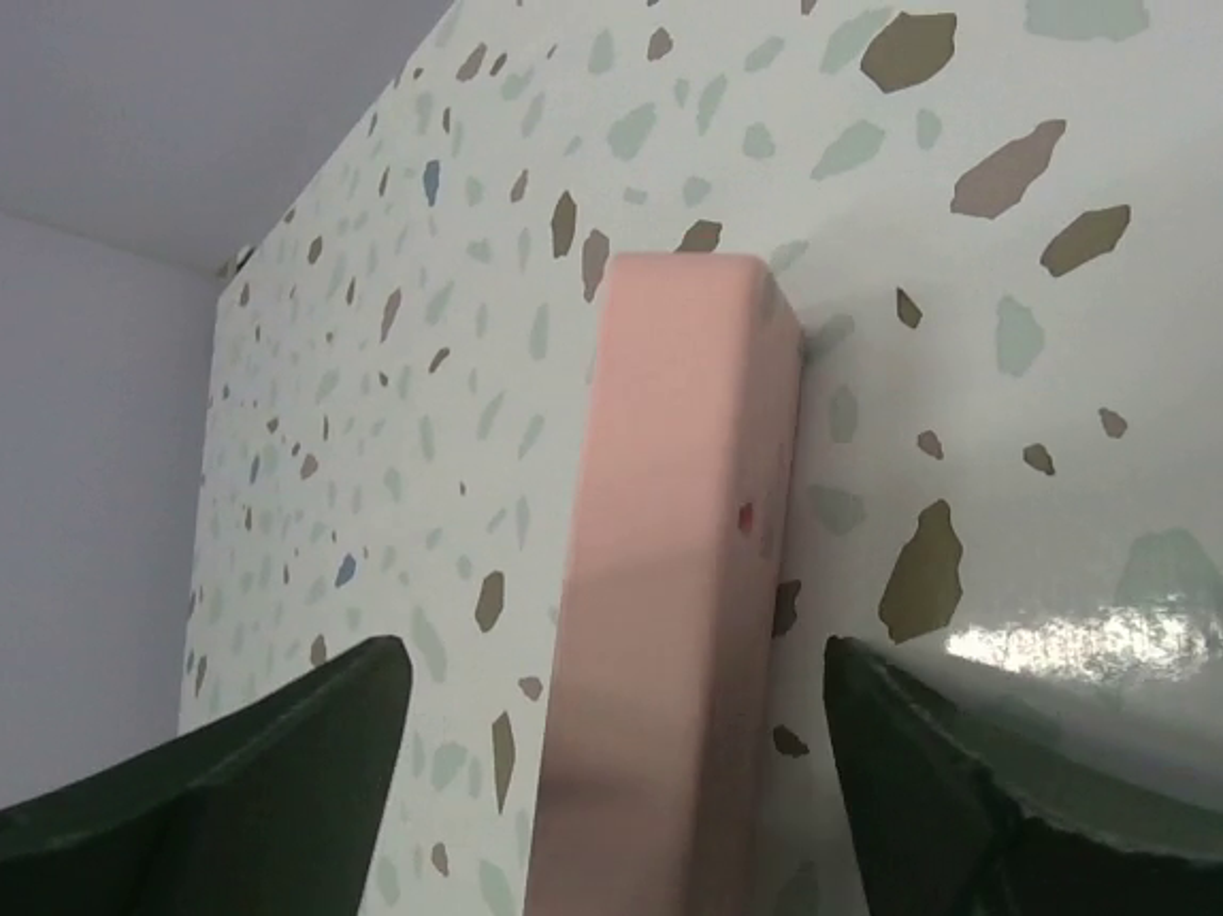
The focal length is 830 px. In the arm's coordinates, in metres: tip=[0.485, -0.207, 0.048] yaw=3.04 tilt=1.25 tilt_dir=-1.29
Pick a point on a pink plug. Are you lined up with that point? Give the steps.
Pink plug: pixel (670, 597)
Where the gripper would land if lowered straight down: (615, 655)
Offset right in the picture ≈ 0.020 m
Offset up in the picture ≈ 0.008 m
Picture right, in the arm's axes = (cos(yaw), sin(yaw)) = (cos(3.04), sin(3.04)) = (-0.995, 0.101)
Picture up, in the arm's axes = (-sin(yaw), cos(yaw)) = (-0.101, -0.995)
Move = offset right × picture right + offset up × picture up = 0.020 × (-0.995, 0.101) + 0.008 × (-0.101, -0.995) = (-0.021, -0.006) m
New position = tip + move = (0.485, -0.207) + (-0.021, -0.006) = (0.464, -0.213) m
Distance to move = √((-0.021)² + (-0.006)²) = 0.022 m
Lined up (within 0.02 m)? 0.022 ≥ 0.02, so no
